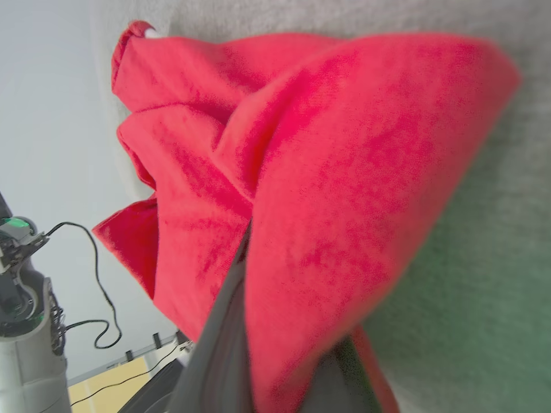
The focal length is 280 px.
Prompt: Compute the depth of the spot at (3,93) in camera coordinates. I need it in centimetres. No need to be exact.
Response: 63

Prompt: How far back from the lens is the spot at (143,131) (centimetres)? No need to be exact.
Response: 15

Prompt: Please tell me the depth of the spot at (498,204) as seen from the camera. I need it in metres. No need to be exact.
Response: 0.07

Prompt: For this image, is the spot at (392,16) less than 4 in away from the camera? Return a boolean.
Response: true

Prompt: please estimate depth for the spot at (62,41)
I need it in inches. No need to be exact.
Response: 26

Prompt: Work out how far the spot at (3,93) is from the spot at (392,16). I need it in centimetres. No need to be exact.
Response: 91

